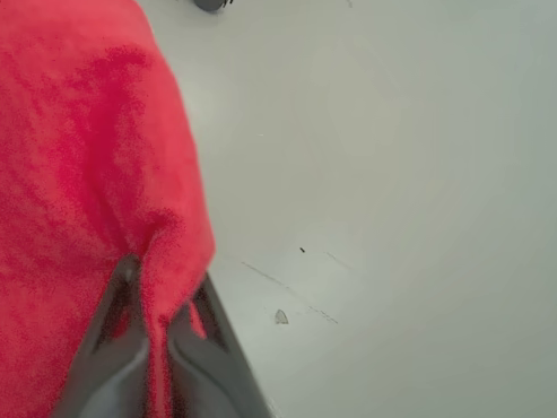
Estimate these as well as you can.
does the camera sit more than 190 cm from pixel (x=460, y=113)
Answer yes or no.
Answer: no
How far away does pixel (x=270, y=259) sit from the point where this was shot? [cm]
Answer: 77.1 cm
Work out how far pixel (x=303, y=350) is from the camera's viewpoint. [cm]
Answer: 70.5 cm
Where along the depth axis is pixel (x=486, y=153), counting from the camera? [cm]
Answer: 118.0 cm
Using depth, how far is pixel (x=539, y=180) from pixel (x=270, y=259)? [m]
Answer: 0.692 m
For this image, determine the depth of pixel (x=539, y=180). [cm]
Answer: 123.0 cm
